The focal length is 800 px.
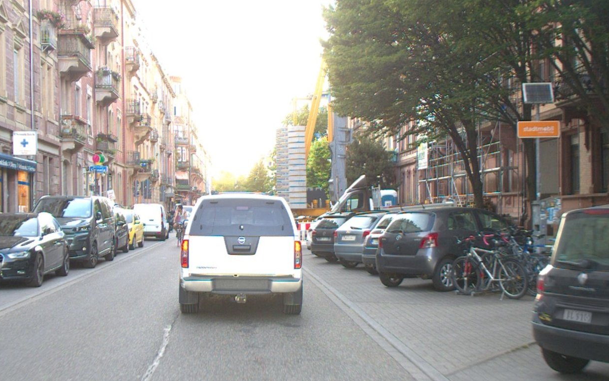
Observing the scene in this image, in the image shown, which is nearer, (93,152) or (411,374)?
(411,374)

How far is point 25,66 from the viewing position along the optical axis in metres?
29.6

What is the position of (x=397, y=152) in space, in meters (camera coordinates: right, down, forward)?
(6.88, -2.63, 59.81)

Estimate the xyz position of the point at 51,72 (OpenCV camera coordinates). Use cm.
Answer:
(-1076, -478, 3373)

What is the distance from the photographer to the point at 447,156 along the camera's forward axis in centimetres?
4663

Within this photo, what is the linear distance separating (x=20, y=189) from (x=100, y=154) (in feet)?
43.1

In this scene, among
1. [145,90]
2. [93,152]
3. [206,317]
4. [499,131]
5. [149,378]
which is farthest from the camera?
[145,90]

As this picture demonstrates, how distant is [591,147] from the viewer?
27.6 metres

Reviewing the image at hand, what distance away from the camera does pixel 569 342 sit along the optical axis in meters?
7.16

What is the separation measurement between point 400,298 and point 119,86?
36901 mm

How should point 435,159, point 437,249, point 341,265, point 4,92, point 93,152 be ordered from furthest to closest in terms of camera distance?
point 435,159
point 93,152
point 4,92
point 341,265
point 437,249

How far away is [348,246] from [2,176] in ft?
42.1

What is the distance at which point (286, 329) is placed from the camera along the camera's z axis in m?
10.5

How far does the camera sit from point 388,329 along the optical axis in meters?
10.6

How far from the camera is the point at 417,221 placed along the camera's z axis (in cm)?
1553

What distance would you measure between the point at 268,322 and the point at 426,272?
4883mm

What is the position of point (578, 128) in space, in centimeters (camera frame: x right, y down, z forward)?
(972, -207, 2903)

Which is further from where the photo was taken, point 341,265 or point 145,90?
point 145,90

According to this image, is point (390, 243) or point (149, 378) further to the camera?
point (390, 243)

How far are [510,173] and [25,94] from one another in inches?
825

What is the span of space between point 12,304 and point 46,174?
21047 millimetres

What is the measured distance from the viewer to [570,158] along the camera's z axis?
29986 millimetres

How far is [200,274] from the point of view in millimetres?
11055
